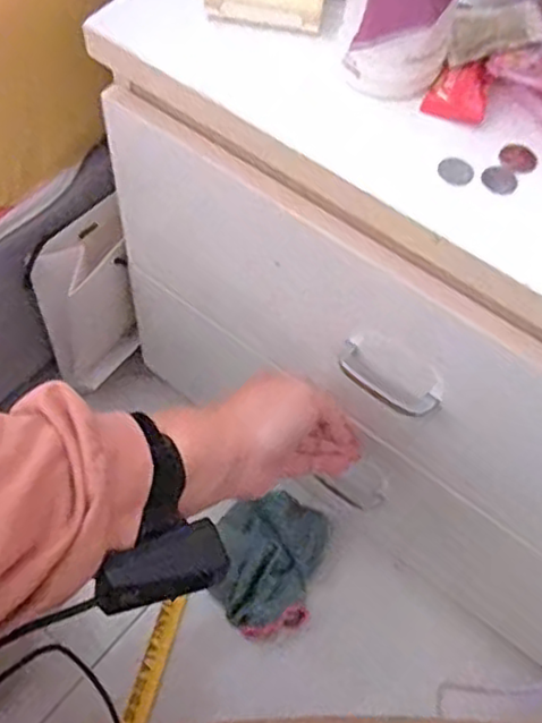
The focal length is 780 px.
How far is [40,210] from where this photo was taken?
2.219 feet

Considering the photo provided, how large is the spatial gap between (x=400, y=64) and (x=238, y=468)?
250mm

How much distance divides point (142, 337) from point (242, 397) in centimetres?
34.8

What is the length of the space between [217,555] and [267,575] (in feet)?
1.12

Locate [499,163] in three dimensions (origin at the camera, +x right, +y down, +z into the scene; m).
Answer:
(0.121, -0.105, 0.421)

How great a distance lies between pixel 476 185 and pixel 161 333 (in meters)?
0.47

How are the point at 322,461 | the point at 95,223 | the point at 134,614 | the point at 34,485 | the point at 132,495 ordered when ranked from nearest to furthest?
the point at 34,485 < the point at 132,495 < the point at 322,461 < the point at 95,223 < the point at 134,614

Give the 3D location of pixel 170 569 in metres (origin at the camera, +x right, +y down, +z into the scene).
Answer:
(-0.054, 0.111, 0.418)

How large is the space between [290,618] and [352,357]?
1.106 ft

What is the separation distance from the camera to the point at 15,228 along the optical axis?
665mm

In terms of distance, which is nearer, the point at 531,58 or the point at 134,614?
the point at 531,58

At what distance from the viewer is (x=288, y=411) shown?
1.610ft

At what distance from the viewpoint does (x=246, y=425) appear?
470 millimetres

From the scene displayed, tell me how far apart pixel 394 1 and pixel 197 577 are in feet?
1.04

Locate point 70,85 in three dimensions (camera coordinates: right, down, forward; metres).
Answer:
(-0.159, -0.219, 0.608)

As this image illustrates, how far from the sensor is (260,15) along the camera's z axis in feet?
1.48

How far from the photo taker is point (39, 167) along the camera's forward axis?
64.1 centimetres

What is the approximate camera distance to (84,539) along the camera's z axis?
380 mm

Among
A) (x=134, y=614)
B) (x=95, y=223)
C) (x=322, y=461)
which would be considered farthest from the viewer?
(x=134, y=614)

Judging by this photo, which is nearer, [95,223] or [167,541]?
[167,541]

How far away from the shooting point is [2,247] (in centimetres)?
66.7

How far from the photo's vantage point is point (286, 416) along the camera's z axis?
19.29 inches

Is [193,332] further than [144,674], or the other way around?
[193,332]
